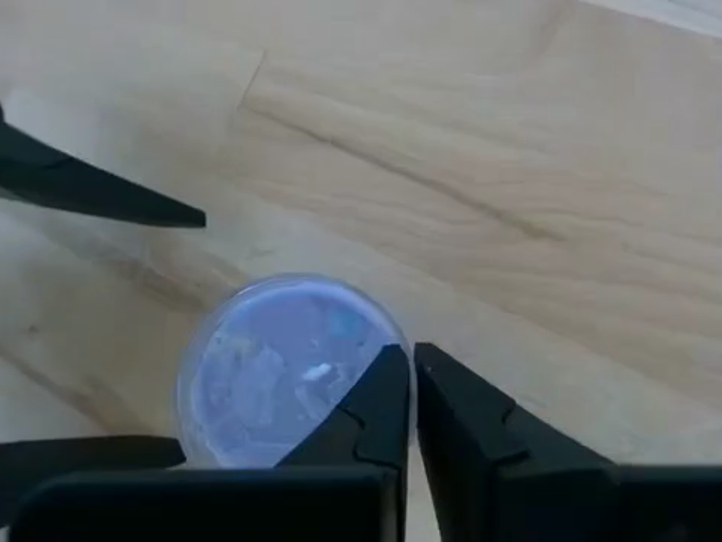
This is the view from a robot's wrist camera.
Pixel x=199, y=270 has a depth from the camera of 15.8 cm.
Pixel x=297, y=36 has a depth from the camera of 16.1 cm.
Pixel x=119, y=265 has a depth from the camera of 16.6 cm.
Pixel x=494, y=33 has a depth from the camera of 14.5 cm.
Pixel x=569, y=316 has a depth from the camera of 12.9 cm.
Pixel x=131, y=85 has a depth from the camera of 17.5 cm.
